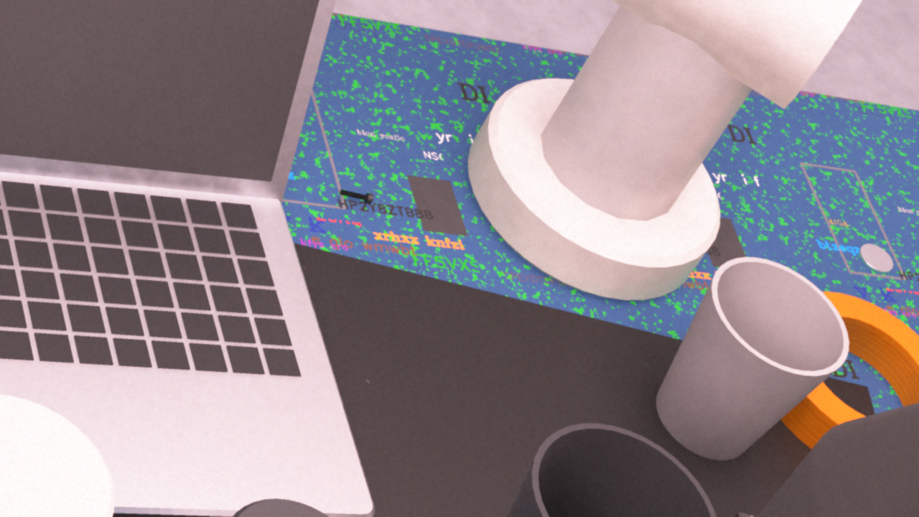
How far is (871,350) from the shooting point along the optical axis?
54.07 inches

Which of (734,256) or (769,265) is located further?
(734,256)

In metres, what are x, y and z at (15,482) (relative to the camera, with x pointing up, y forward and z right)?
(-0.080, 0.875, -0.159)

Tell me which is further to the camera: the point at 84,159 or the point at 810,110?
the point at 810,110

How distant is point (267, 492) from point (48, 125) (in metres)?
0.21

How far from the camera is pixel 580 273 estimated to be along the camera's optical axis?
4.282 feet

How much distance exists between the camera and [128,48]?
3.851 ft

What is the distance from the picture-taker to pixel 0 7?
1138mm

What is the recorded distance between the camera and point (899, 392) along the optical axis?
1369mm

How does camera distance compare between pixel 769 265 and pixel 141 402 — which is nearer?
pixel 141 402

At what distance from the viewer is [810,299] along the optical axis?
4.142 feet

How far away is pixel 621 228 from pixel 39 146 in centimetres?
32.1

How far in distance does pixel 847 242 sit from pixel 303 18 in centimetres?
40.9

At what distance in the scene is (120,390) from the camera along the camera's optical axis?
111.1 centimetres

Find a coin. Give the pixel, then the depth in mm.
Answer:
(876, 258), 1450 mm

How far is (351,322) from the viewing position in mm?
1224

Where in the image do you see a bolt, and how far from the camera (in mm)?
(365, 197), 1290 mm

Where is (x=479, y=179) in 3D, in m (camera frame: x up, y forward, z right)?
(0.043, 1.326, 0.011)

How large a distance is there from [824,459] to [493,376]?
338 millimetres
